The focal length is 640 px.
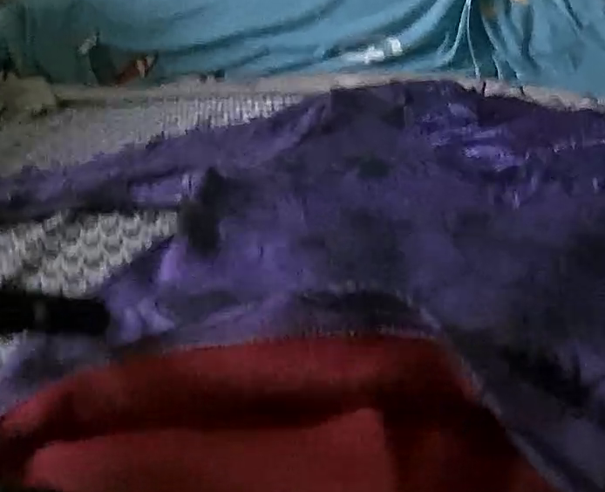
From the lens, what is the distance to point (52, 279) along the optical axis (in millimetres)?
445

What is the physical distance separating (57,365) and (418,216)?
0.233 meters

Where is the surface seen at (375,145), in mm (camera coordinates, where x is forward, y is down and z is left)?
(519, -82, -56)

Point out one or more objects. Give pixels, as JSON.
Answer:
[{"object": "red garment", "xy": [245, 429]}]

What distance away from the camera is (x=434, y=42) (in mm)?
650

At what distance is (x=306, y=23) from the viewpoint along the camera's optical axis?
719 mm

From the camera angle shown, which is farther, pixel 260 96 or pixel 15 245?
pixel 260 96

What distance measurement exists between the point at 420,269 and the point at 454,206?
7.7cm

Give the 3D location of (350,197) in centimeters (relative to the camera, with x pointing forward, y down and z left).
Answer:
(44.2, -3.3, -3.2)

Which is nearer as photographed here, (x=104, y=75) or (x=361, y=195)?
(x=361, y=195)

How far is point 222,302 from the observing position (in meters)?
0.358

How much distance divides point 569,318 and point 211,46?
0.611 metres

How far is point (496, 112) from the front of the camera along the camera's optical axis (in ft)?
1.733

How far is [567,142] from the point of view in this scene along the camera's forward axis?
0.475 m

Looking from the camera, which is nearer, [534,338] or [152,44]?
[534,338]

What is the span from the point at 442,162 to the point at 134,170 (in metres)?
0.239

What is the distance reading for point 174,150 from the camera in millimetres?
591

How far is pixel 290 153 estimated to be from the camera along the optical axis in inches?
20.69
